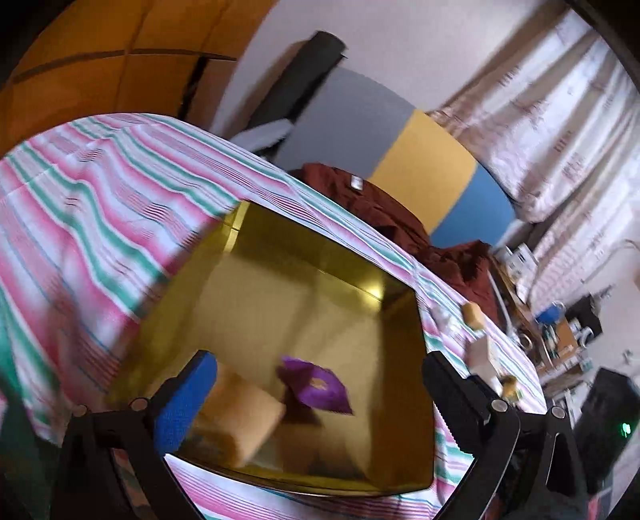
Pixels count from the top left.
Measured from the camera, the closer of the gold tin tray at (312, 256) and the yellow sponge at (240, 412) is the yellow sponge.
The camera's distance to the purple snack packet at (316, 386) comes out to 18.4 cm.
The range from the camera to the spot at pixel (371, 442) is 21.7 cm.
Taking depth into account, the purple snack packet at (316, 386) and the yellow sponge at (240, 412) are 6.9 cm apart.
